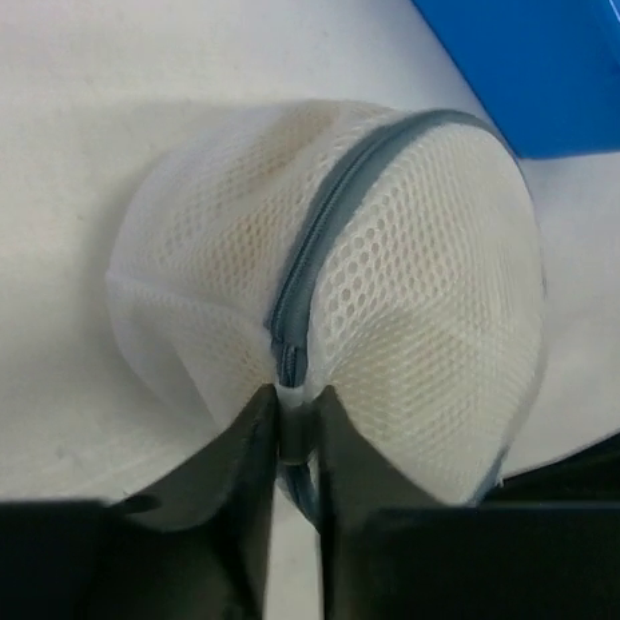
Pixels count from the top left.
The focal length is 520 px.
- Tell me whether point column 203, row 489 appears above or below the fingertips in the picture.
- Below
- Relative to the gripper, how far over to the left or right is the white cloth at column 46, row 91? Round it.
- Left 12 cm
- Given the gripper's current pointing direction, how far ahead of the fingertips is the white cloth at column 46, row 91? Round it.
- Approx. 14 cm
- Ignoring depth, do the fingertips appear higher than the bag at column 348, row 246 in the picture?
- No
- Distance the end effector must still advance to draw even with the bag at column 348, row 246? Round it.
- Approx. 2 cm
